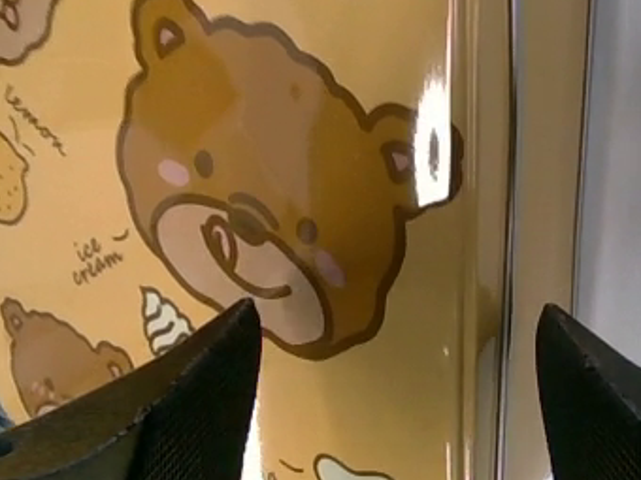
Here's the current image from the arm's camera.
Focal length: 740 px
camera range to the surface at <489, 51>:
4.7 inches
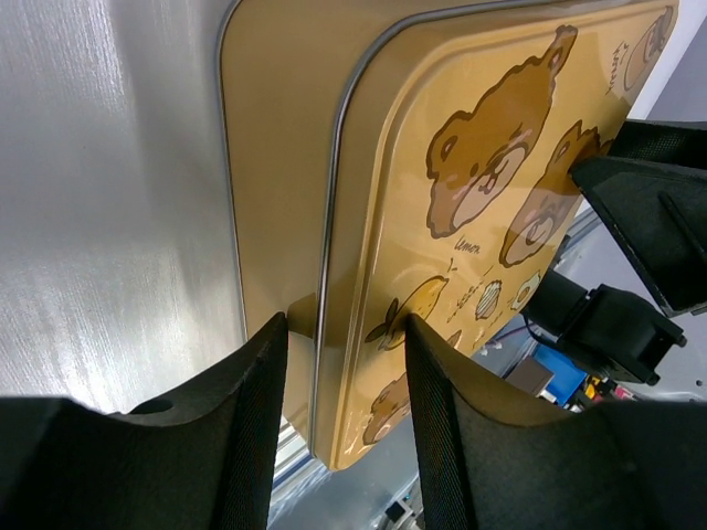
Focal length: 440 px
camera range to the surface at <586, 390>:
40.8 inches
